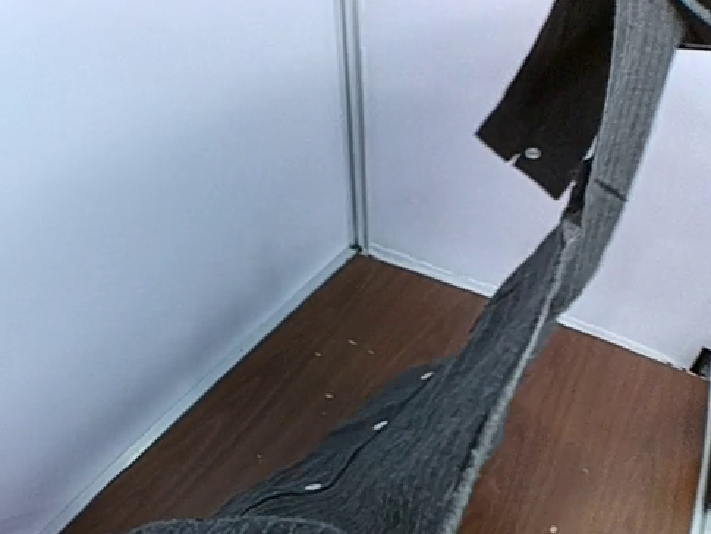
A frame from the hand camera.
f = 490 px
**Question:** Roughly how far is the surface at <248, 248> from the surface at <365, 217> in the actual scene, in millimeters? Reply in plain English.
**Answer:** Roughly 323 mm in a straight line.

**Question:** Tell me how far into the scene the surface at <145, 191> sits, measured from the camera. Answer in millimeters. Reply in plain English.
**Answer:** About 560 mm.

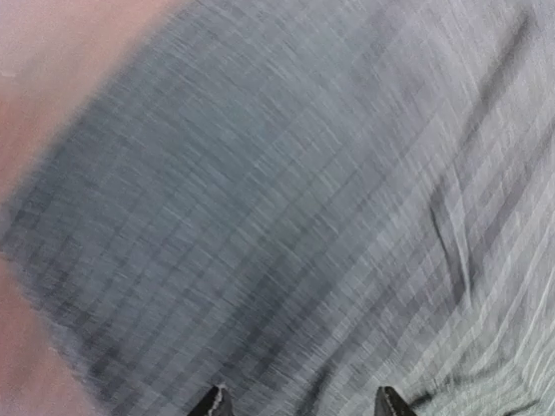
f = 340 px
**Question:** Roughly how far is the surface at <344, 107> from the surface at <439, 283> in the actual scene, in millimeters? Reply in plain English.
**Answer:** Roughly 89 mm in a straight line.

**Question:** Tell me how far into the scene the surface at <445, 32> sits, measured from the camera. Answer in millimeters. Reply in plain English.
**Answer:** About 140 mm.

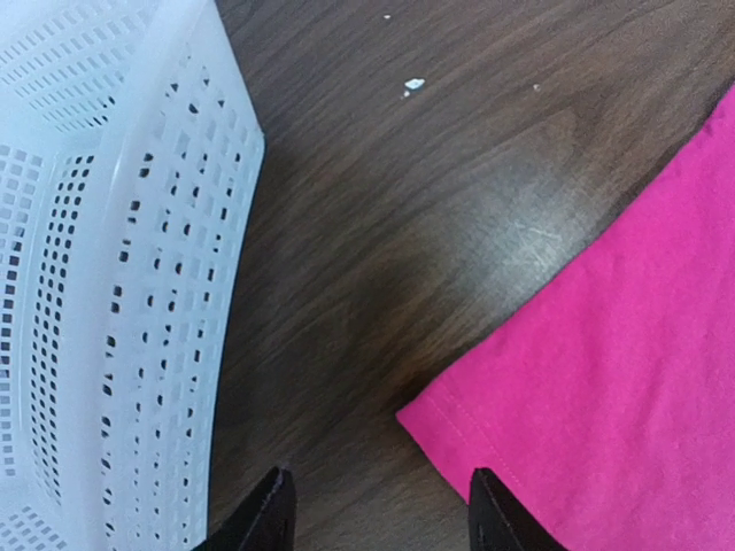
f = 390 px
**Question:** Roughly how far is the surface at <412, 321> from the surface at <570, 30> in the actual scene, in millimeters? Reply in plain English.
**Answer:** Roughly 160 mm in a straight line.

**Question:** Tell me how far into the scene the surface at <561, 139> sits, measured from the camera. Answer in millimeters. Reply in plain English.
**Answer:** About 142 mm.

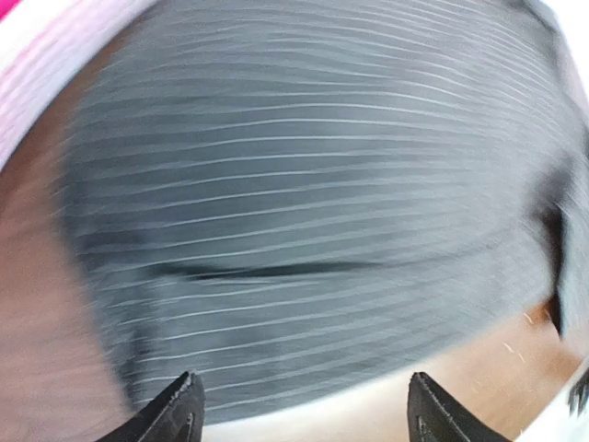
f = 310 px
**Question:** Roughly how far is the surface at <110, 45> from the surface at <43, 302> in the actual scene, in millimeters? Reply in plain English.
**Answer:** Roughly 176 mm in a straight line.

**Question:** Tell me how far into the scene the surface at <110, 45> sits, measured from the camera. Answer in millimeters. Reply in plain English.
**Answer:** About 158 mm.

